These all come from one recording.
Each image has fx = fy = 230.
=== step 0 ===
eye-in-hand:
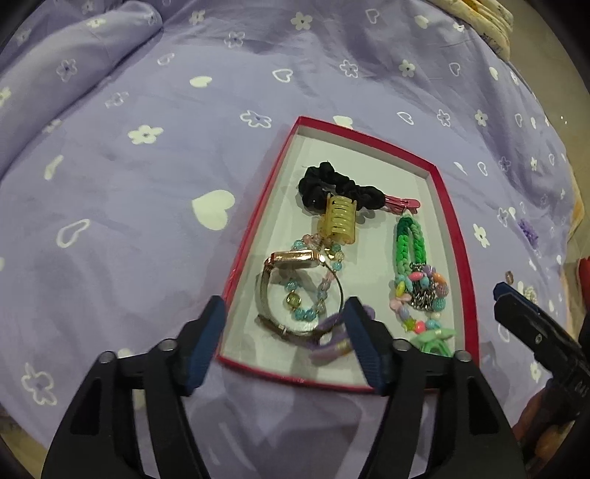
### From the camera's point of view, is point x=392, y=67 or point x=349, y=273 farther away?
point x=392, y=67

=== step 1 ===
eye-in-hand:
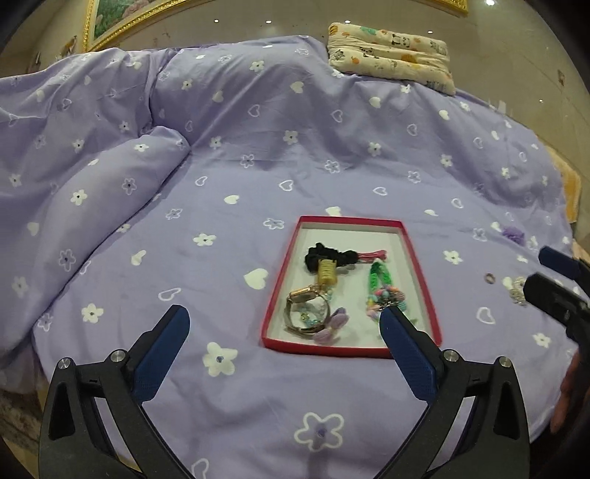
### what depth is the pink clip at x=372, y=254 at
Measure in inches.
14.3 inches

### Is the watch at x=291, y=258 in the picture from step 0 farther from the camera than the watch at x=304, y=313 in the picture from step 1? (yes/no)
no

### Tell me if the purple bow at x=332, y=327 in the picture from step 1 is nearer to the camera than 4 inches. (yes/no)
no

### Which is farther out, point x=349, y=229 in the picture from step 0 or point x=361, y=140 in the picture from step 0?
point x=361, y=140 in the picture from step 0

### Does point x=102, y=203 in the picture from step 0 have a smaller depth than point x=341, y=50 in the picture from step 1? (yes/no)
yes

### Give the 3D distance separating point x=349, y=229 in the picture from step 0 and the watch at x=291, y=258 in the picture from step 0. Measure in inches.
2.2 inches

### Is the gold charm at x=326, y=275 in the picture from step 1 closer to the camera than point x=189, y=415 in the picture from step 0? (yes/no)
no

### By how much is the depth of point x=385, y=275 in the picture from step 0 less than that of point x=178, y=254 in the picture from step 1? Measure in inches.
7.7 inches

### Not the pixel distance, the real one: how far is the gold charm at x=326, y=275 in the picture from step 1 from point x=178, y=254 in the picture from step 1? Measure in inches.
10.4 inches

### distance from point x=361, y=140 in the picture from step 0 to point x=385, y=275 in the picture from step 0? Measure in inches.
7.4 inches

